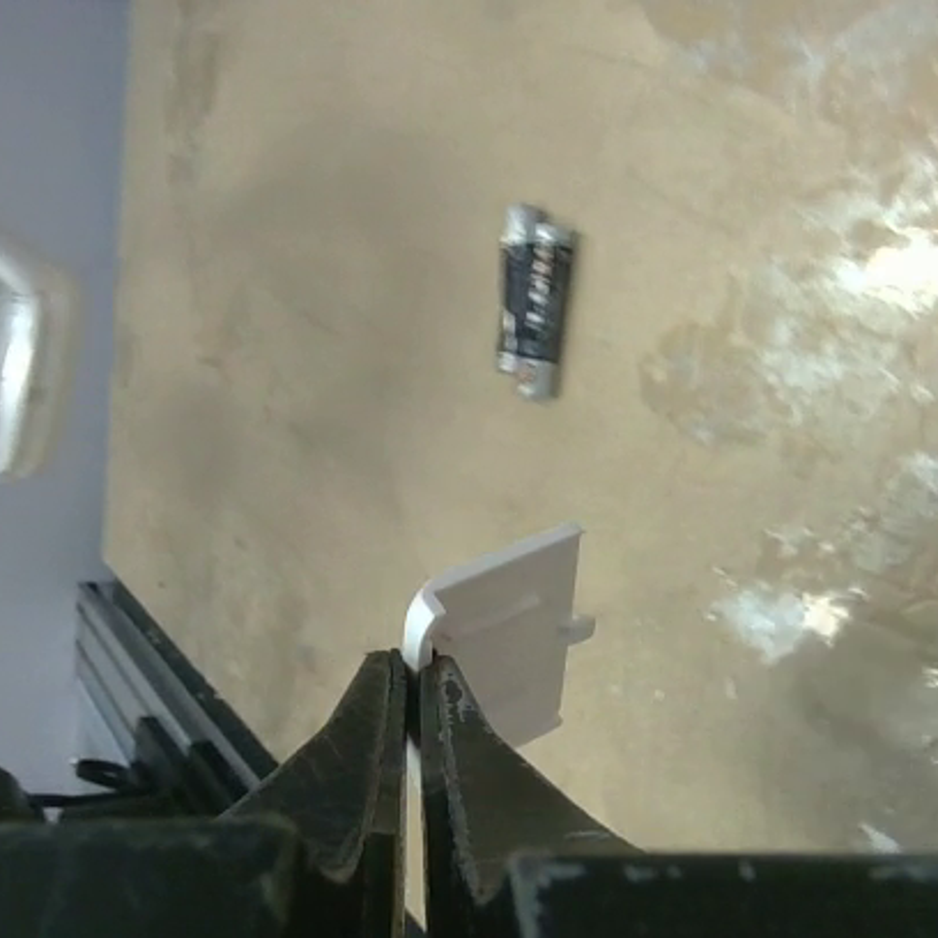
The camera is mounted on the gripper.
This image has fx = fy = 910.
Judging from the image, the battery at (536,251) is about 4.9 cm long.
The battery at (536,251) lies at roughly 22.5 cm from the camera.
